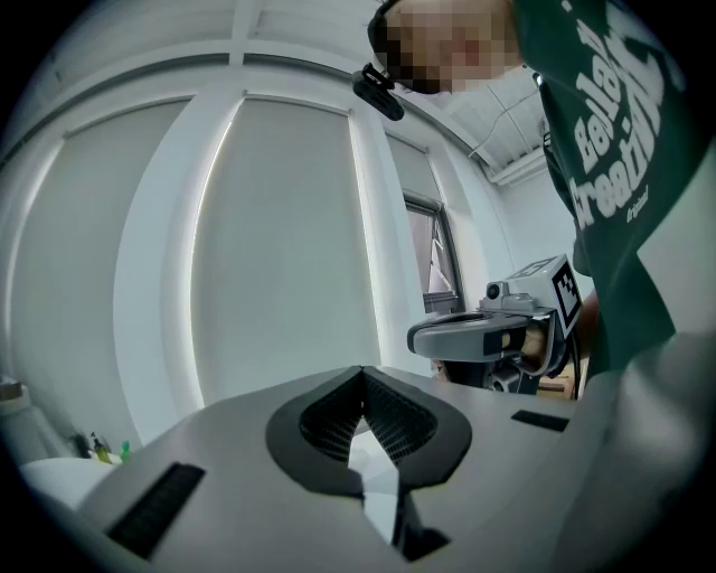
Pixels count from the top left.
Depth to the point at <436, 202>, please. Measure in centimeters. 121.2
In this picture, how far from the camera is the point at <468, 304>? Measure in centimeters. 118.4
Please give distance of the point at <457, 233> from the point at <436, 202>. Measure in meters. 0.300
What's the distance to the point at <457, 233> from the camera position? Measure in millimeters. 1212
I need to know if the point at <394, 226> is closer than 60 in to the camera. Yes
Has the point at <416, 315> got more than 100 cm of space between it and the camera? No
